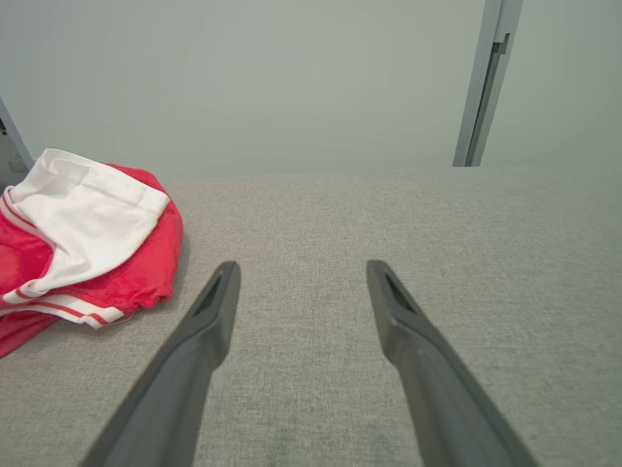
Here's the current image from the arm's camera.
1. Which object lies further away from the lens, the surface at (x=475, y=78) or the surface at (x=46, y=174)?
the surface at (x=475, y=78)
2. Give me the range from the camera to the surface at (x=425, y=87).
about 632 mm
3. Please tell me the depth of the surface at (x=493, y=79) as seen from the camera.
about 634 mm
